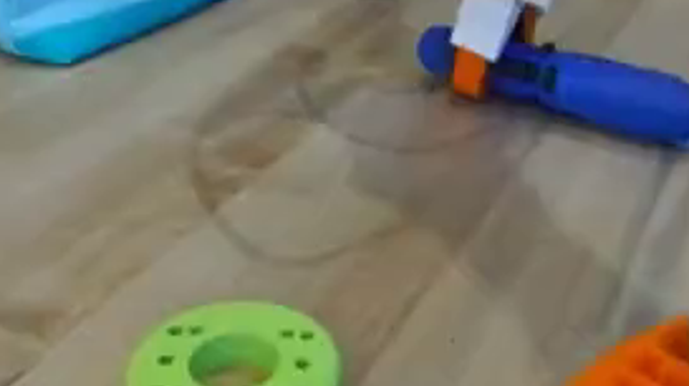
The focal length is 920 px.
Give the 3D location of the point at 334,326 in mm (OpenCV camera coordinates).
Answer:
(-5, 65, 445)

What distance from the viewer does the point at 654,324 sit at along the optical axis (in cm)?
44.5

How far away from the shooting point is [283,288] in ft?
1.545

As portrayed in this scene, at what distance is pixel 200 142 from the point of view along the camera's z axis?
601 mm

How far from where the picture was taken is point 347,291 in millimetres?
469

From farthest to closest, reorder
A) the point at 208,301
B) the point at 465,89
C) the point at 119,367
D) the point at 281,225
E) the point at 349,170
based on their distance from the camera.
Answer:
the point at 465,89
the point at 349,170
the point at 281,225
the point at 208,301
the point at 119,367

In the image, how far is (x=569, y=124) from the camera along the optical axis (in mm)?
630

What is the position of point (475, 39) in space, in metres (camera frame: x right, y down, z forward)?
(0.087, -0.100, 0.611)

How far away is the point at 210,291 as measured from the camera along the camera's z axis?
469 millimetres

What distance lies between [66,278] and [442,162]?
233 mm

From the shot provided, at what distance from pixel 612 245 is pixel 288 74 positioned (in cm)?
28.9

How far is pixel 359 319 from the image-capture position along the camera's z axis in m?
0.449

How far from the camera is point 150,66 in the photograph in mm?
696

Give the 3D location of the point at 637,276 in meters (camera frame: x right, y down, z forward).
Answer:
(0.158, 0.044, 0.479)

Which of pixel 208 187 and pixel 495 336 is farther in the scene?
pixel 208 187

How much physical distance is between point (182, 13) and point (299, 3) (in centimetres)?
9.7

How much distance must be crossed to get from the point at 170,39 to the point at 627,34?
0.370 metres

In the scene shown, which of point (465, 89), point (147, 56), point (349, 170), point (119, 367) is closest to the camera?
point (119, 367)

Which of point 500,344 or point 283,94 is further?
point 283,94

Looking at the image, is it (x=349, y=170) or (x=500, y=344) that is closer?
(x=500, y=344)

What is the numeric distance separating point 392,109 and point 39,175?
228 mm

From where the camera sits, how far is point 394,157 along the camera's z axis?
1.930 feet

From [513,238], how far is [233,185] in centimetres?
16.8
